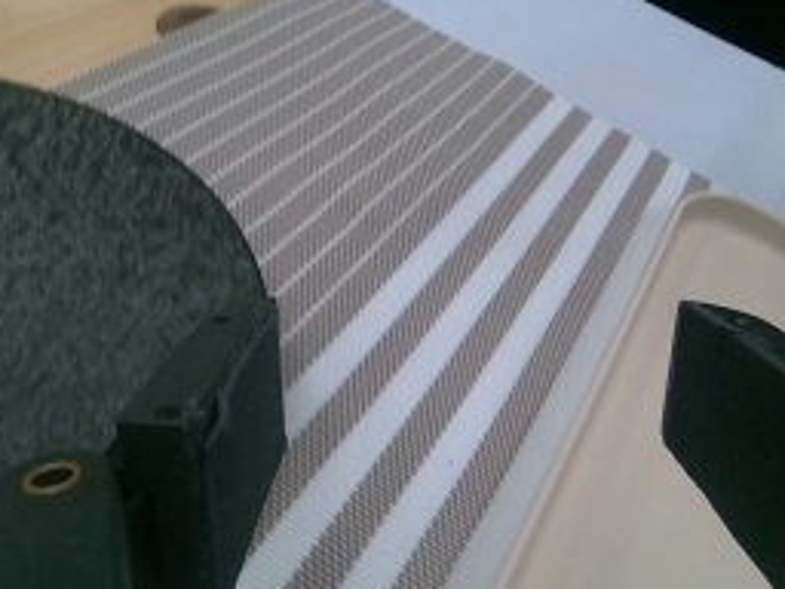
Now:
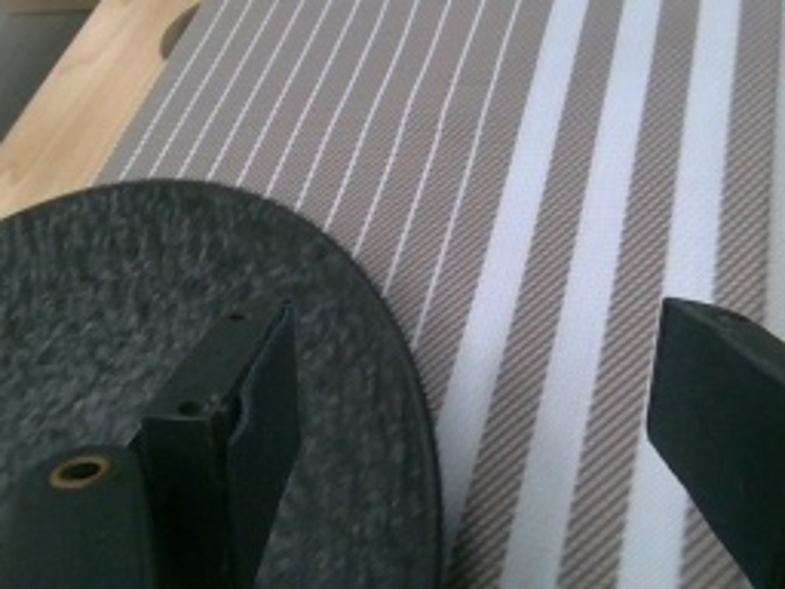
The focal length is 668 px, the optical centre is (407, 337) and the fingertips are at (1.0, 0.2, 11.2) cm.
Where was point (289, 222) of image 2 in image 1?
[222, 216]
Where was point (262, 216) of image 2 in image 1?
[202, 202]
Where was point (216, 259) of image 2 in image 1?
[143, 212]
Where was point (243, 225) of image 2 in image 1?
[182, 200]
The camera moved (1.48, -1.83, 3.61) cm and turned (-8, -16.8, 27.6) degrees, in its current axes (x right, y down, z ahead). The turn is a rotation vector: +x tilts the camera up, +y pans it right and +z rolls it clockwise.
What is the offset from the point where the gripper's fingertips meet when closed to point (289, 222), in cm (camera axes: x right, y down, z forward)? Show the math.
In image 1: (222, 216)
Lens distortion: small
Corrected for the turn = (222, 216) rotated by (8, 16.8, -27.6) degrees = (357, 181)
Disparity in x = 357 - 289 = 68 px
Pixels from centre = 357 - 407 = -50 px
Depth = (focal length × move right - pixels from centre × move ahead) / disparity = (668 × 1.48 - (-50) × 3.61) / 68 = (988.64 - (-180.5)) / 68 = 1169.14 / 68 = 17.2 cm
Right of the camera = (x - centre x) × depth / focal length = (289 - 407) × 17.2 / 668 = -3.0 cm
Down from the camera = (y - centre y) × depth / focal length = (222 - 337) × 17.2 / 668 = -3.0 cm
From the fingertips = (right, down, depth) - fingertips = (-3.0, -3.0, 17.2) - (1.0, 0.2, 11.2) = (-4.0, -3.2, 6.0) cm
Between the fingers? no
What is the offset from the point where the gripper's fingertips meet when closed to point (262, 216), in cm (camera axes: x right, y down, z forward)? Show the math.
In image 1: (202, 202)
Lens distortion: small
Corrected for the turn = (202, 202) rotated by (8, 16.8, -27.6) degrees = (335, 179)
Disparity in x = 335 - 262 = 73 px
Pixels from centre = 335 - 407 = -72 px
Depth = (focal length × move right - pixels from centre × move ahead) / disparity = (668 × 1.48 - (-72) × 3.61) / 73 = (988.64 - (-259.92)) / 73 = 1248.56 / 73 = 17.1 cm
Right of the camera = (x - centre x) × depth / focal length = (262 - 407) × 17.1 / 668 = -3.7 cm
Down from the camera = (y - centre y) × depth / focal length = (216 - 337) × 17.1 / 668 = -3.1 cm
From the fingertips = (right, down, depth) - fingertips = (-3.7, -3.1, 17.1) - (1.0, 0.2, 11.2) = (-4.7, -3.3, 5.9) cm
Between the fingers? no
